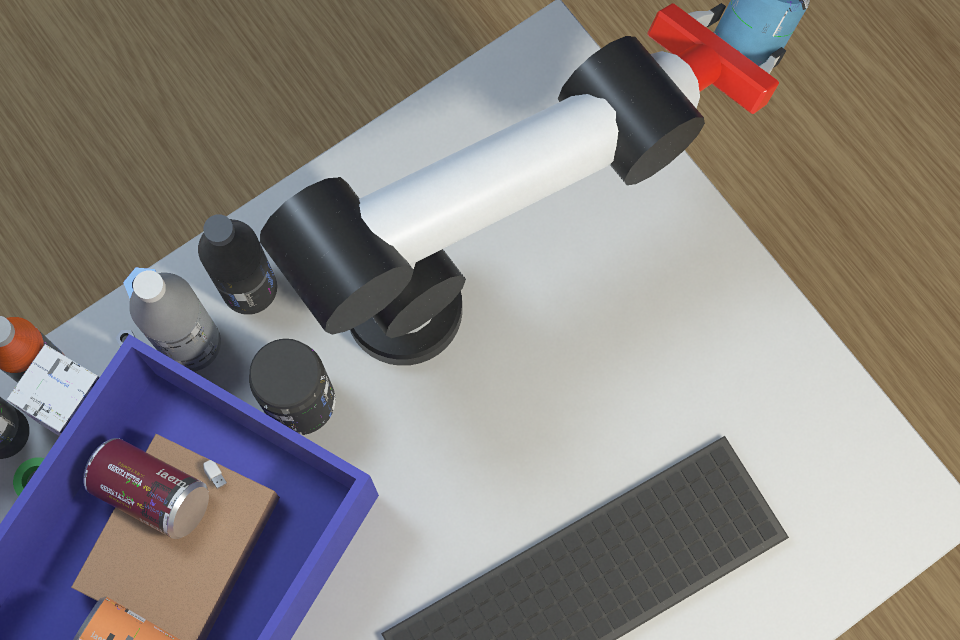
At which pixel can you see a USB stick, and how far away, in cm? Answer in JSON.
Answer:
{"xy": [214, 474], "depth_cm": 158.1}

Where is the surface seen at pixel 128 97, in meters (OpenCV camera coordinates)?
(-0.623, -0.395, 2.617)

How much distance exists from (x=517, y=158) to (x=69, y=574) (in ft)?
2.22

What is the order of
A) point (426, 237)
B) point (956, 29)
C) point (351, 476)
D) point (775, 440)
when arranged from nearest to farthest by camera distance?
point (426, 237), point (351, 476), point (775, 440), point (956, 29)

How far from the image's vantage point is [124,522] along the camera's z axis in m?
1.58

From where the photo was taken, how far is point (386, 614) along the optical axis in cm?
159.5

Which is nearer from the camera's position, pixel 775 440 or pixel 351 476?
pixel 351 476

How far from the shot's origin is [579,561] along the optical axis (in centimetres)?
159.2

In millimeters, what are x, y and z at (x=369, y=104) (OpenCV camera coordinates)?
(-195, -381, 2608)

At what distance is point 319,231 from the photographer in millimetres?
1358

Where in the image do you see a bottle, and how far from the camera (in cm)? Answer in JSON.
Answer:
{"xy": [174, 319], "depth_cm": 152.0}

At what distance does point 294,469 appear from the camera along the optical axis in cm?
163.8

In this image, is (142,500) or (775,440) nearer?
(142,500)

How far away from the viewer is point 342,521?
4.945 ft

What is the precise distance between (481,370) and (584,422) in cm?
13.0

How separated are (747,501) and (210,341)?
61.5 centimetres

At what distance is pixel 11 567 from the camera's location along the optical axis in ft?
5.14

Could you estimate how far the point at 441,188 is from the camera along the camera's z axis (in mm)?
1397

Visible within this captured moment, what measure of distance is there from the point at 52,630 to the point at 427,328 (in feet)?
1.71
